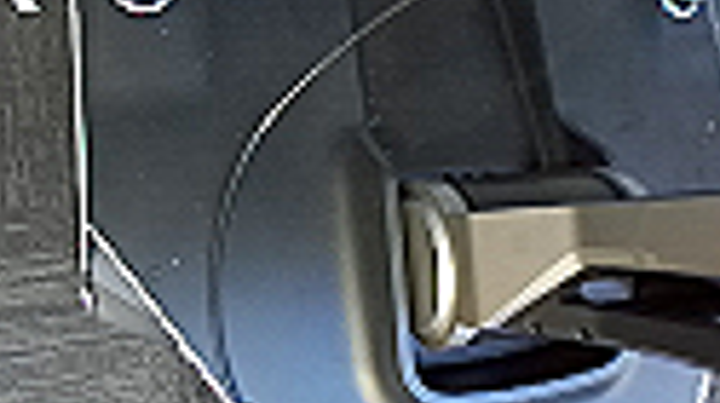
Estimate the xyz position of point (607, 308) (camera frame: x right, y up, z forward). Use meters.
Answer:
(0.124, -0.054, 0.271)

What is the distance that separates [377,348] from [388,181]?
0.420ft

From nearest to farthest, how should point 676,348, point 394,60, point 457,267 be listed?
point 676,348 < point 457,267 < point 394,60

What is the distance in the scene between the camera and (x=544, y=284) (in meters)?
0.280

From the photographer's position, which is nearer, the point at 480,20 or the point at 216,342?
the point at 216,342

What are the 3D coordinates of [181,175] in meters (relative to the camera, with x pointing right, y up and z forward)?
(-0.134, 0.020, 0.380)

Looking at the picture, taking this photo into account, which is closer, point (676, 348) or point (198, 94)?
point (676, 348)

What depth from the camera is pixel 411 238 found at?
37.9 cm

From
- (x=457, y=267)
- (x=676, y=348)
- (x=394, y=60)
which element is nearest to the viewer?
(x=676, y=348)

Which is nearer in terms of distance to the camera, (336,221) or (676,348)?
(676,348)

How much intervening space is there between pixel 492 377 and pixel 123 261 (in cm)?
30.4

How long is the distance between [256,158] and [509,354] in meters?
0.283

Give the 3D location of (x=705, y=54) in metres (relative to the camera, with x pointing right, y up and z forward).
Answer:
(0.363, 0.155, 0.581)

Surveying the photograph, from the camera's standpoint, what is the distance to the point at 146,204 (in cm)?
36.8

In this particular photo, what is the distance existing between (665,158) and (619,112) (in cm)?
6.6

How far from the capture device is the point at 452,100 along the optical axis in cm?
50.2

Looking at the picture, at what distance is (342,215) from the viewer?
41.2 cm

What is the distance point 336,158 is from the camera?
1.386ft

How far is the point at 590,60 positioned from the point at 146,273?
45.5 centimetres

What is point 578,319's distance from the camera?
0.277 metres

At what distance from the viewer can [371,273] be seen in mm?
402

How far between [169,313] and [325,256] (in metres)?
0.124

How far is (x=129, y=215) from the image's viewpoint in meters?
0.363
